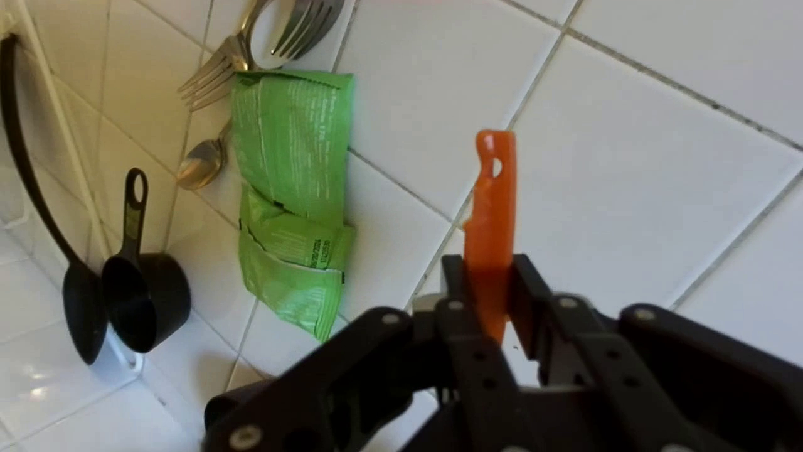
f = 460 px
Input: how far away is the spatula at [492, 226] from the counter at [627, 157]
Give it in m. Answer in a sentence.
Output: The counter at [627, 157] and the spatula at [492, 226] are 0.098 m apart.
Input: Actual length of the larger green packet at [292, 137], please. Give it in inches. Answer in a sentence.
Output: Based on the photo, the length of the larger green packet at [292, 137] is estimated at 6.8 in.
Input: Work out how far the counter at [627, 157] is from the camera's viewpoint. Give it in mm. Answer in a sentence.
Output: The distance between the lens and the counter at [627, 157] is 213 mm.
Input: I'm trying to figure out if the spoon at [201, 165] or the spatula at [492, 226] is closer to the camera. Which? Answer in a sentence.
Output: Of the spoon at [201, 165] and the spatula at [492, 226], nearest the camera position is the spatula.
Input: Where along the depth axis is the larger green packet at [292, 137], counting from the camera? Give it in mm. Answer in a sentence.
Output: The larger green packet at [292, 137] appears at a camera distance of 288 mm.
